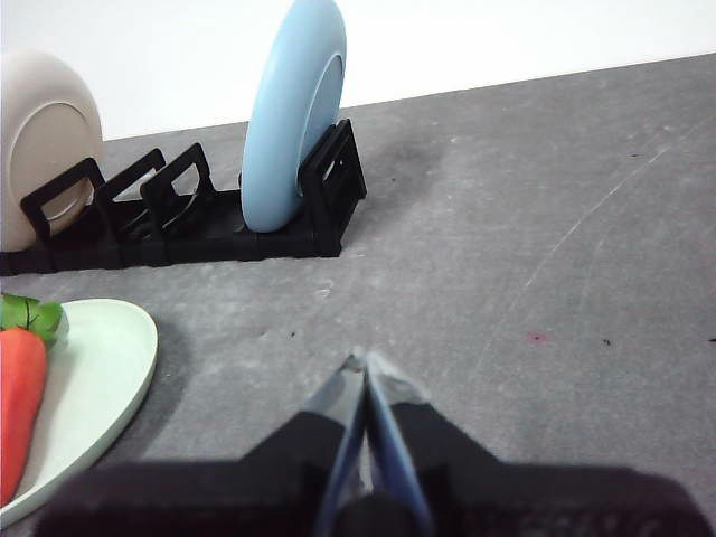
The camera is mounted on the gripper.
Query: Between the point at (178,41) and the point at (284,322), which is further from where the shot was taken? Use a full sentence.
Result: Of the point at (284,322) and the point at (178,41), the more remote from the camera is the point at (178,41).
Query: Between the point at (436,358) and the point at (425,168), which is further from where the shot was taken? Use a full sentence.
Result: Of the point at (425,168) and the point at (436,358), the more remote from the camera is the point at (425,168).
Query: Between the point at (62,139) and the point at (386,482), which is further from where the shot was taken? Use a full sentence.
Result: Of the point at (386,482) and the point at (62,139), the more remote from the camera is the point at (62,139).
Query: Please compute the straight-line distance between the point at (436,358) and the point at (386,482). Use a full sentence.
Result: distance from the point at (436,358) to the point at (386,482) is roughly 203 millimetres
Query: Range to the point at (526,254)? Use a full sentence.
Result: The point at (526,254) sits 364 millimetres from the camera.
